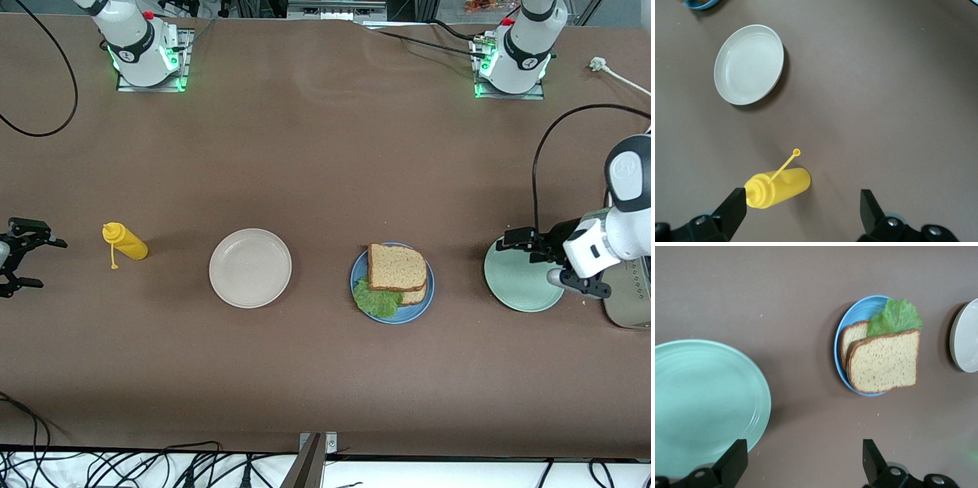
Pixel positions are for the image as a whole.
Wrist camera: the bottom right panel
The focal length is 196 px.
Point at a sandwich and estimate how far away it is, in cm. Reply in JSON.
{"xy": [884, 362], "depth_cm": 36.4}
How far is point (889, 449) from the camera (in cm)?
48.8
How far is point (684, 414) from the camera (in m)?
0.283
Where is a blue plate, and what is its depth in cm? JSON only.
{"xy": [859, 313], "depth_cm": 37.6}
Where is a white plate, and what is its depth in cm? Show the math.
Location: (965, 344)
Edges: (963, 307), (963, 371)
Size in the image = 371 - 307 = 64 px
Actual size ≈ 16.9 cm
Depth = focal length × actual size / size in the image = 196 × 16.9 / 64 = 51.8 cm
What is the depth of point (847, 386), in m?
0.405
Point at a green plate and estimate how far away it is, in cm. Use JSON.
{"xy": [700, 405], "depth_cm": 29.0}
